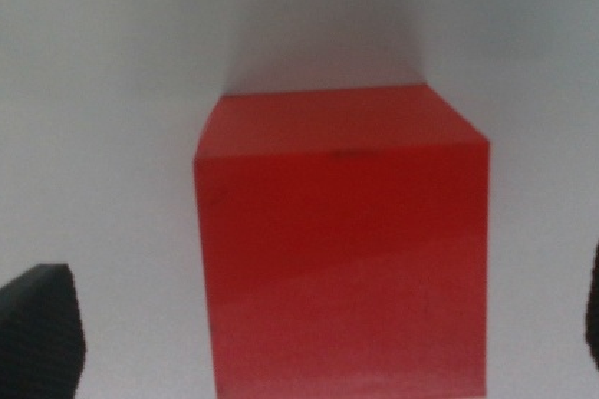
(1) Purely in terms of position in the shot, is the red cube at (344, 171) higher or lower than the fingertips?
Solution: higher
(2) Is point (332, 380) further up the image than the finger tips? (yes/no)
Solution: no
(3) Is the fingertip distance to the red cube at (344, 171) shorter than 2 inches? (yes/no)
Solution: yes
